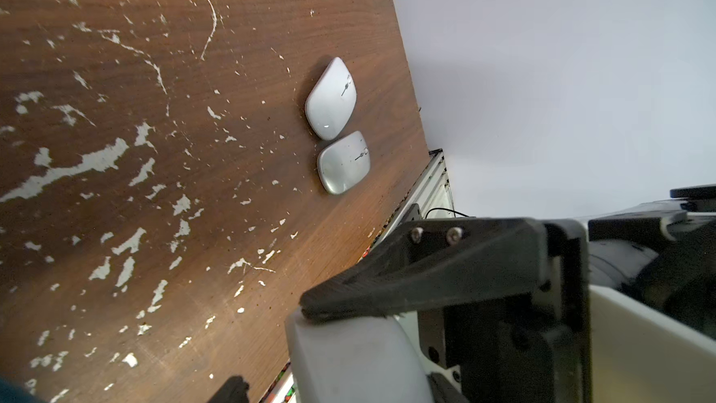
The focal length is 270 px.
Which sideways direction, as seen in the image, moves the gripper away from the mouse at (x=344, y=159)?
=> Left.
Looking through the camera, how would the white mice at (x=331, y=101) have to move, left/right, up/down and forward/back, to end up at the mouse at (x=344, y=159)? Round it.
=> 2 centimetres right, 6 centimetres down, 2 centimetres forward.
